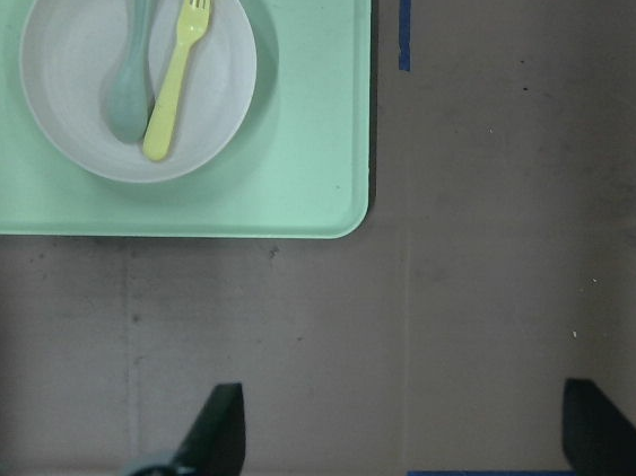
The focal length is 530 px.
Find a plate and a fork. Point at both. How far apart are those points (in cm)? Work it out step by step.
Plate: pixel (73, 42), depth ≈ 45.2 cm
Fork: pixel (194, 14), depth ≈ 44.6 cm
Offset in the image plane ≈ 10.9 cm
Depth offset = 45.2 - 44.6 = 0.6 cm
Straight-line distance = √(offset in the image plane² + depth offset²) = √(10.9² + 0.6²) = 10.9 cm
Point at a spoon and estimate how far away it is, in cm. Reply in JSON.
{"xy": [129, 97], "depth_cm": 45.1}
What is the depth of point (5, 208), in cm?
45.8
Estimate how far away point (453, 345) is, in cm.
47.5
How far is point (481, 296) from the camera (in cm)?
47.3
